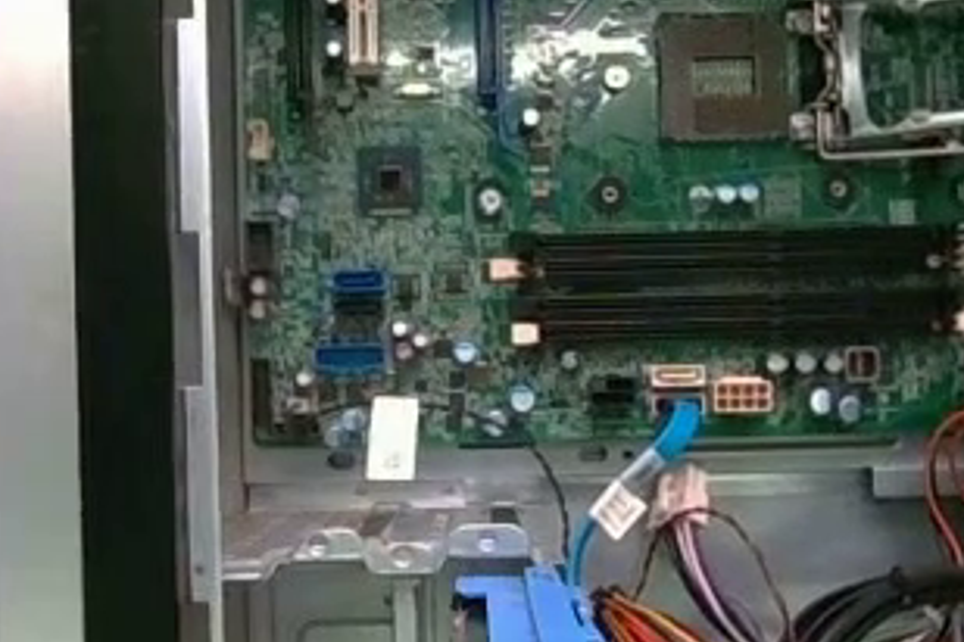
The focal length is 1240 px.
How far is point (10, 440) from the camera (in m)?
0.424
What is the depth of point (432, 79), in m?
0.402
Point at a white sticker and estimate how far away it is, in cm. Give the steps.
Position in the image: (394, 416)
Endpoints: (390, 478), (395, 397)
Size in pixels = sqrt((395 - 390)^2 + (478 - 397)^2) = 81 px
Physical size: about 2.3 cm
Distance from the camera = focal length * physical size / size in pixels = 1240 * 2.3 / 81 = 35.2 cm
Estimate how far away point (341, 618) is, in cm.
41.6
